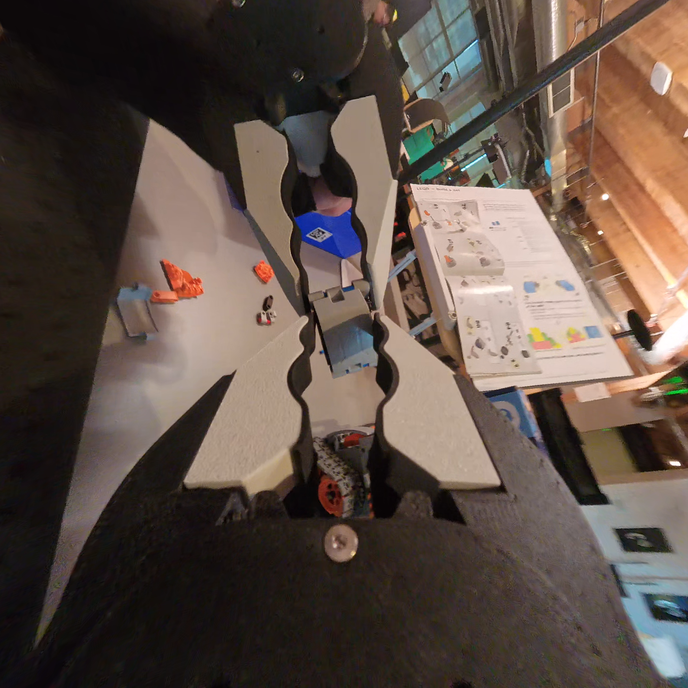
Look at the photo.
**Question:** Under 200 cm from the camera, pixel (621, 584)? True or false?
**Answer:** False.

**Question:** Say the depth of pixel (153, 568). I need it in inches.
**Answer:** Approximately 1.8 in.

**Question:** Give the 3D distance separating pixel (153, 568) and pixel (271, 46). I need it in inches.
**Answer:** Approximately 7.8 in.

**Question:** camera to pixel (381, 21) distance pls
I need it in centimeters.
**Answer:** Approximately 364.9 cm.

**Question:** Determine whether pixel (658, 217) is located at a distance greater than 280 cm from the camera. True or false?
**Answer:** True.

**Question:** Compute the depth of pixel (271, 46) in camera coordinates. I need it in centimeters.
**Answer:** Approximately 13.6 cm.

